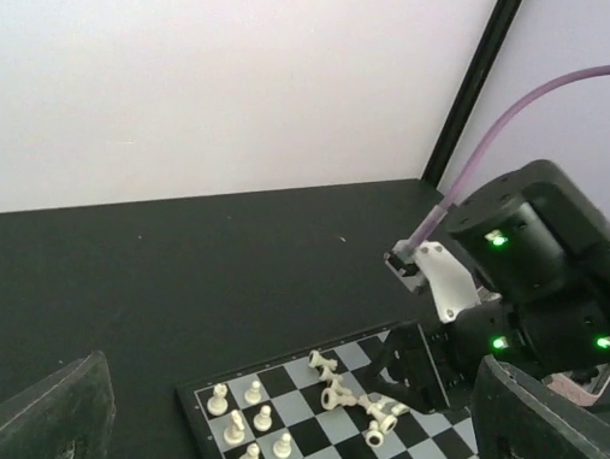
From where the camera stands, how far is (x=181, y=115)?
0.670m

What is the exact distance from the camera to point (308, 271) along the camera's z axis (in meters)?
0.643

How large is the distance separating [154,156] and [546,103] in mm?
658

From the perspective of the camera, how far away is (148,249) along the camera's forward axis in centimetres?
60.2

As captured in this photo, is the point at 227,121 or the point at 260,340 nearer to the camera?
the point at 260,340

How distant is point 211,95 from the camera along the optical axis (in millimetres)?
676

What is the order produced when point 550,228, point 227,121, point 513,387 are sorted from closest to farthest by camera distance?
point 513,387
point 550,228
point 227,121

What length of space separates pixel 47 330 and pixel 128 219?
211 mm

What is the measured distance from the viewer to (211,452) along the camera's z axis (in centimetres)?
39.1

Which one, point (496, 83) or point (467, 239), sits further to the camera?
point (496, 83)

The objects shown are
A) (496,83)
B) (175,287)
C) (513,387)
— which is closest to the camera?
(513,387)

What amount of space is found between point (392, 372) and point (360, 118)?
55.0cm

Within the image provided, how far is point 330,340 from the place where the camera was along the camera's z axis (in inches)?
21.53

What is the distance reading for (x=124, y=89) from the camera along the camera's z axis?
1.998ft

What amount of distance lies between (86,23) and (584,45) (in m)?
0.734

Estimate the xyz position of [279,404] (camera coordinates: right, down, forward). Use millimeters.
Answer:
(-24, 165, 445)

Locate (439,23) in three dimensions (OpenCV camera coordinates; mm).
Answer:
(230, -352, 803)

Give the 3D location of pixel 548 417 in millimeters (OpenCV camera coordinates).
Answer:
(35, 27, 70)

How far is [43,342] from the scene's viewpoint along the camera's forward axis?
453 millimetres

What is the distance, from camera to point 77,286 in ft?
1.719

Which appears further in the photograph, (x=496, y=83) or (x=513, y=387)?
(x=496, y=83)

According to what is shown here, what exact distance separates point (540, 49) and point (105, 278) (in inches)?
30.80

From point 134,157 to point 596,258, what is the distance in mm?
593
